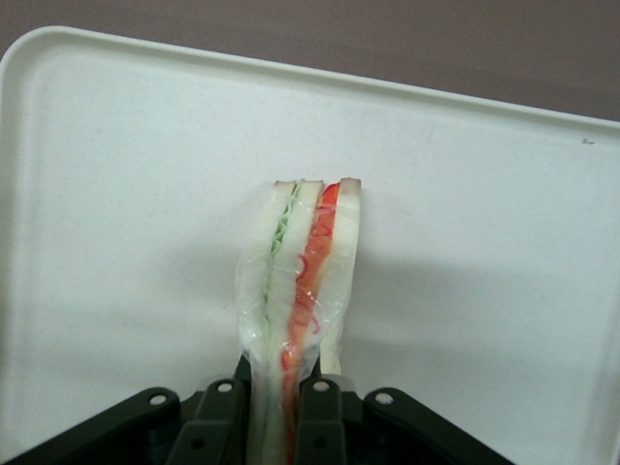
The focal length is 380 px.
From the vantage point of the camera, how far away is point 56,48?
0.199m

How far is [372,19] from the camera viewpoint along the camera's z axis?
20.5 centimetres

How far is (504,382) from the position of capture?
227 millimetres

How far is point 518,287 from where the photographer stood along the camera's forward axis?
221 millimetres

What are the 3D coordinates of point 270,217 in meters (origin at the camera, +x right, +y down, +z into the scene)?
(-0.020, -0.009, 0.178)

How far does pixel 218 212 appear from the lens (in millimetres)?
212

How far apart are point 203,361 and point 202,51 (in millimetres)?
174

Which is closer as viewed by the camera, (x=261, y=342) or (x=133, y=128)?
(x=261, y=342)

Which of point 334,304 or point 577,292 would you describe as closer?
point 334,304

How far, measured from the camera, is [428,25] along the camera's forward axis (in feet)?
0.675

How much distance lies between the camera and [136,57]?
0.202 meters

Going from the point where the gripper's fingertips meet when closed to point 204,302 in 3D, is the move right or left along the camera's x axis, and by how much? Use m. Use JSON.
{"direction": "left", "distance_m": 0.050}

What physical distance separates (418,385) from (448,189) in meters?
0.117

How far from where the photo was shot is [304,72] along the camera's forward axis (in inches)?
7.99

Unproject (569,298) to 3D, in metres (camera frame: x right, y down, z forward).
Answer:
(0.153, 0.037, 0.223)

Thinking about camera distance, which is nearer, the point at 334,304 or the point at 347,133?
the point at 334,304

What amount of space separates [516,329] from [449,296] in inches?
1.84

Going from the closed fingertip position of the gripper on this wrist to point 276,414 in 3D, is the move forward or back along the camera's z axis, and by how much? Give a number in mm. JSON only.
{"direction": "back", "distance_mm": 40}

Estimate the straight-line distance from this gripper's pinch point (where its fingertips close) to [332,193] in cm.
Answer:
8.2

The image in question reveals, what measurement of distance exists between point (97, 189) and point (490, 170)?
22.2 centimetres

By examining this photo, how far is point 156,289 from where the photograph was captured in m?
0.216

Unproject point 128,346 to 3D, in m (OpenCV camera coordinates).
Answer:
(-0.108, 0.064, 0.219)

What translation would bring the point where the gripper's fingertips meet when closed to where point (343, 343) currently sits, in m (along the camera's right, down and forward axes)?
(0.030, 0.010, 0.057)

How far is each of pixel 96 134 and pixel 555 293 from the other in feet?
0.916

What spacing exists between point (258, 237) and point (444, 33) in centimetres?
15.4
